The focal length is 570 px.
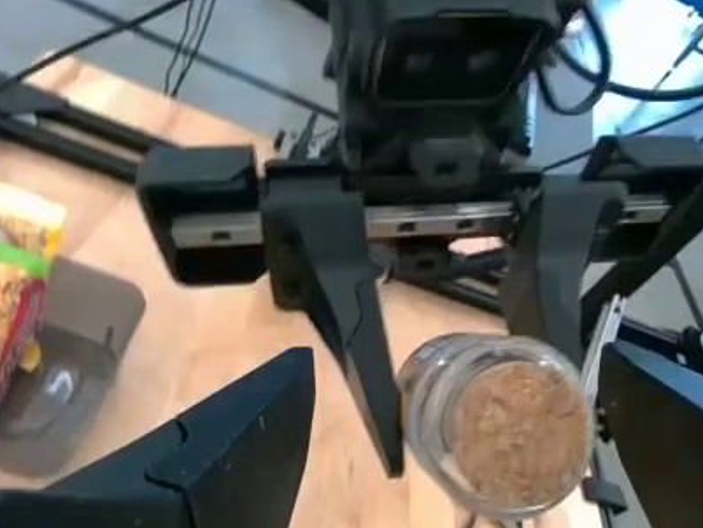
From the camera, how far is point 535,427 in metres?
0.12

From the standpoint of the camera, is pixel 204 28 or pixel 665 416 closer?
pixel 665 416

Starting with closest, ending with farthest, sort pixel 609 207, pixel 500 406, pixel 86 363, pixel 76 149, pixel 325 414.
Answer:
pixel 500 406 < pixel 609 207 < pixel 86 363 < pixel 325 414 < pixel 76 149

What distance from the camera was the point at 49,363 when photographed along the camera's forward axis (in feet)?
1.58

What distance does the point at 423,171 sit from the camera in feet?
0.57

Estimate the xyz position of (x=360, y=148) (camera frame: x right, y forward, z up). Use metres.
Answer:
(0.003, 0.185, 0.038)

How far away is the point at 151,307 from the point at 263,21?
2.55m

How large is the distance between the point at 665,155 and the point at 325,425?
1.409ft

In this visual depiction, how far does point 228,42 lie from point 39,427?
237.9 cm

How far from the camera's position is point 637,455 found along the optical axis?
0.291ft

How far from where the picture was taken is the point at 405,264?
0.21 metres

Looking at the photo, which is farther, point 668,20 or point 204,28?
point 668,20

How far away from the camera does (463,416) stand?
0.382 feet

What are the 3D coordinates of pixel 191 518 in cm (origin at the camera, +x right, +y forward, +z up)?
(-1.7, 6.1, -2.7)

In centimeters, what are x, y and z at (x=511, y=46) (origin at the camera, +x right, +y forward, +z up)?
(4.3, 15.0, 5.9)

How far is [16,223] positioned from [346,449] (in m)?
0.33

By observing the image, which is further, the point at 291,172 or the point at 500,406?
the point at 291,172

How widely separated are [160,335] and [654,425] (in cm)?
50.9

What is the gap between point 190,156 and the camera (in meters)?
0.17

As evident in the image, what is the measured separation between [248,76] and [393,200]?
239.8 centimetres

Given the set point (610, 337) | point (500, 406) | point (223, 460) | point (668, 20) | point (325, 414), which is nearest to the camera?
point (223, 460)

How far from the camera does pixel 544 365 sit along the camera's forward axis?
0.12 metres

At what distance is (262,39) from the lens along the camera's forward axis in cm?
267.1
